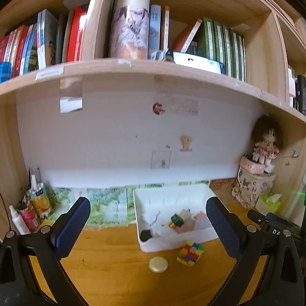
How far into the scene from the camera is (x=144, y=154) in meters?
0.50

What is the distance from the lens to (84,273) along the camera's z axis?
247 millimetres

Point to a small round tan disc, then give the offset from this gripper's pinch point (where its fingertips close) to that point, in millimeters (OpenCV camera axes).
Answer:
(157, 264), offset (23, 254, 167)

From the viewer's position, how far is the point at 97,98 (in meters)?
0.41

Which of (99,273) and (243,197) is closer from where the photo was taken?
(99,273)

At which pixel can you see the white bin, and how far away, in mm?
[160,202], 568 mm

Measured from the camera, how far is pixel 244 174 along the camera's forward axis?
55.4 cm

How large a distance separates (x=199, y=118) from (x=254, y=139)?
1.058ft

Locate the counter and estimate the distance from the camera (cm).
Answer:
[108,266], 28.8 cm

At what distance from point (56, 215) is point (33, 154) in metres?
0.25

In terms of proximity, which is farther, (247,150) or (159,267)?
(247,150)

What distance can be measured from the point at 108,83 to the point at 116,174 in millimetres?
312

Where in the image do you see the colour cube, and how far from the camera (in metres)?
(189,253), 0.300 metres

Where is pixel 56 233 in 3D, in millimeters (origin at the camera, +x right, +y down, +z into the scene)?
(-54, 45, 59)

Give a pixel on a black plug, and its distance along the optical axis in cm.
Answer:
(145, 234), 39.8 cm

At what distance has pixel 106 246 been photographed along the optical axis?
1.169ft

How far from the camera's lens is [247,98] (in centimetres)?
51.0

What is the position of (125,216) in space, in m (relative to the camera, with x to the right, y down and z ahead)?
(-0.101, 0.237, 0.492)

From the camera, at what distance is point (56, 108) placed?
0.38m

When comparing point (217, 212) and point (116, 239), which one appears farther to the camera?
point (116, 239)

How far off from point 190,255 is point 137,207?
29.5cm

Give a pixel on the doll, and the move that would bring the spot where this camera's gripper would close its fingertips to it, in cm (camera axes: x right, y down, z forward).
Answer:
(265,145), offset (51.4, -7.6, 37.6)

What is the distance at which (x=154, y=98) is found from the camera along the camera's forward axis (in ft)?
1.46
